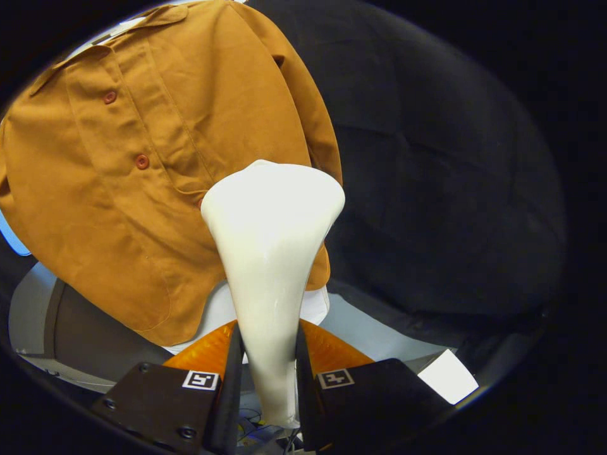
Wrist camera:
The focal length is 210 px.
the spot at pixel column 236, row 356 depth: 8.5 centimeters
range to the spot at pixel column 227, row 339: 10.1 centimeters
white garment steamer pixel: column 269, row 253
